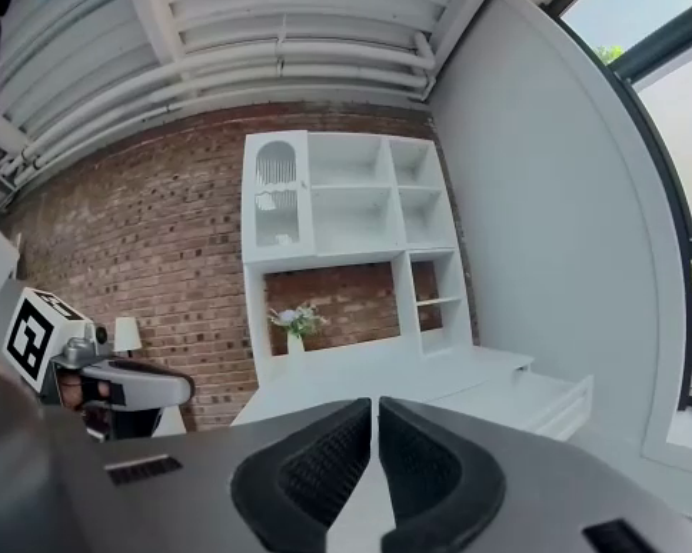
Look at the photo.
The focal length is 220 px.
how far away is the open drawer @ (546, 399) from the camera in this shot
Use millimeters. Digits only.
451
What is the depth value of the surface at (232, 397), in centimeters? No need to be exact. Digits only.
108
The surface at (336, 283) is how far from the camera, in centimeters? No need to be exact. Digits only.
126
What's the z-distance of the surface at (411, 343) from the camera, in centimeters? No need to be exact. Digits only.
102
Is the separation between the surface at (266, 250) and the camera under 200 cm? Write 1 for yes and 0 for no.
1
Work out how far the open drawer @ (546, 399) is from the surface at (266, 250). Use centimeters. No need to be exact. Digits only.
118
